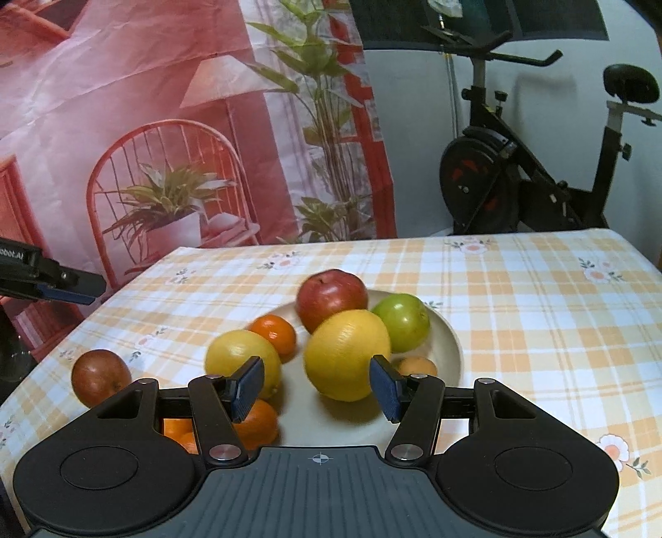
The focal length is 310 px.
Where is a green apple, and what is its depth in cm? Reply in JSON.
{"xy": [404, 321], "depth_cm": 21.1}
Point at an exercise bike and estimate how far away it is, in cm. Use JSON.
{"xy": [517, 166], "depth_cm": 93.1}
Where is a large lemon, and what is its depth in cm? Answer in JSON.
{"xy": [348, 356], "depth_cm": 18.2}
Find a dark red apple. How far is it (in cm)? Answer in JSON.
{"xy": [100, 377], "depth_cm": 22.4}
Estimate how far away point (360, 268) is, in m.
0.383
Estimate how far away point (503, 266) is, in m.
0.310
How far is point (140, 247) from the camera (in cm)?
65.3
